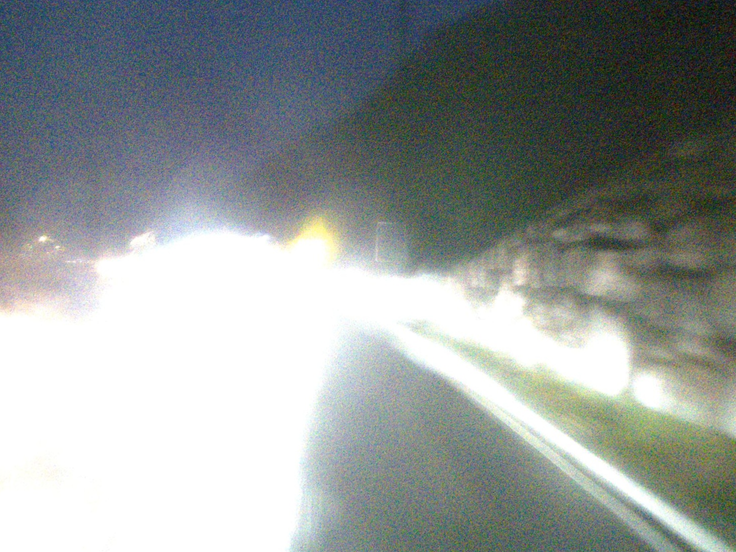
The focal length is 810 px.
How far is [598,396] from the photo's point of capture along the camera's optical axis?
8.68m

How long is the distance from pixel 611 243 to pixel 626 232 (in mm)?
503

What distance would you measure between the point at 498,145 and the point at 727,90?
2164cm

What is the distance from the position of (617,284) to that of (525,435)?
2.37m

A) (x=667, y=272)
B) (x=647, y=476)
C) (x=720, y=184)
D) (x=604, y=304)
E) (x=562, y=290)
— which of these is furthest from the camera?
(x=562, y=290)

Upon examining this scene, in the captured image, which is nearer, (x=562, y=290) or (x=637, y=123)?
(x=562, y=290)

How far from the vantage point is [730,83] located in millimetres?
15854

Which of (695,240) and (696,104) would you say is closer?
(695,240)

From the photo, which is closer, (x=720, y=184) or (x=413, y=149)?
(x=720, y=184)

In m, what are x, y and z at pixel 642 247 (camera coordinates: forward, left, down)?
(8.77, -2.96, -0.29)

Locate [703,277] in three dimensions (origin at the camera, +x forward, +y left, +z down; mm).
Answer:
(7272, -3000, 16)

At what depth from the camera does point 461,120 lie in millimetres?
37195

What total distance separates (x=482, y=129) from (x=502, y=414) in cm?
3015

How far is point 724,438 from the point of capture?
20.7 feet

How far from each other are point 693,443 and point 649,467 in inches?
26.2

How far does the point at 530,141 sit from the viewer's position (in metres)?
37.9

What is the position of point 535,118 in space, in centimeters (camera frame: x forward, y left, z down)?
(4232, -877, -785)

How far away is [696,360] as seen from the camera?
7.30 metres

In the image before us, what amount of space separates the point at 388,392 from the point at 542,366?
2.18 m

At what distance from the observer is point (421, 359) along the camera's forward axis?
584 inches

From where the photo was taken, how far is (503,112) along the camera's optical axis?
38.4 meters

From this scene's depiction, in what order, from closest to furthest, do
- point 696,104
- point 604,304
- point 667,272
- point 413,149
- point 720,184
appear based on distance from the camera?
1. point 720,184
2. point 667,272
3. point 604,304
4. point 696,104
5. point 413,149

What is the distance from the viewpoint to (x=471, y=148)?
124 ft
